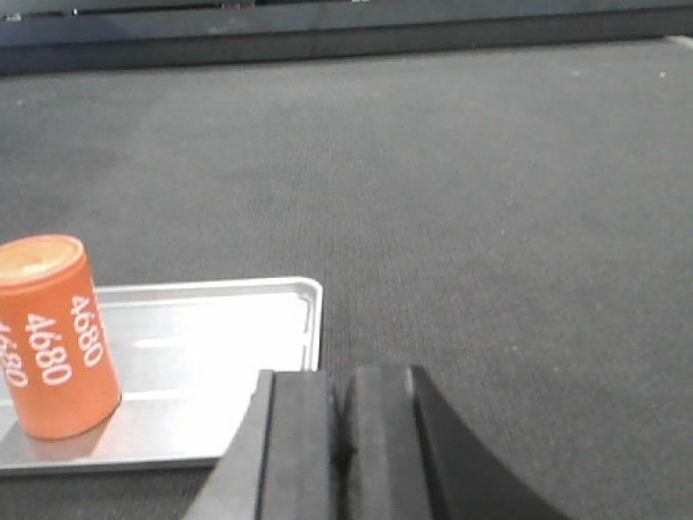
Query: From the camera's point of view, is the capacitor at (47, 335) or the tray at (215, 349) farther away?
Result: The tray.
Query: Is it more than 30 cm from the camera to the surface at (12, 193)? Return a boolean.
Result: True
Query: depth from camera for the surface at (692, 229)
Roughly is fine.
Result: 44 cm.
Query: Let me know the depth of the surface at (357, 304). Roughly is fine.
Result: 39 cm.
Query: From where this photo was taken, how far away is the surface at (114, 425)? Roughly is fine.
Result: 30 cm.
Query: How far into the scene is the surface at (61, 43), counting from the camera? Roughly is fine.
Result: 95 cm.
